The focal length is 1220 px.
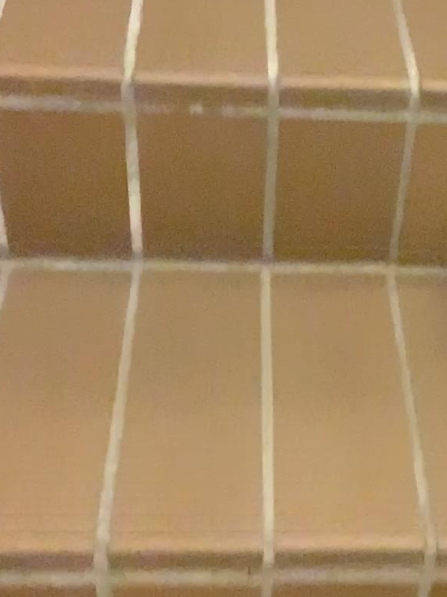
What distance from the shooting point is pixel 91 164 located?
93cm

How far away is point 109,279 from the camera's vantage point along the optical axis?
0.99 metres

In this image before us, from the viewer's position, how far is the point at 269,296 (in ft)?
3.21

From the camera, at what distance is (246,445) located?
84 cm

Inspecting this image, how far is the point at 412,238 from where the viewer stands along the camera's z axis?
39.1 inches

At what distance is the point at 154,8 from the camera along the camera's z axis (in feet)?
3.19

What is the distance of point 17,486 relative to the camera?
817 mm

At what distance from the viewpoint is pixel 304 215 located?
968mm

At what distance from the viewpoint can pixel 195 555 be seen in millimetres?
775
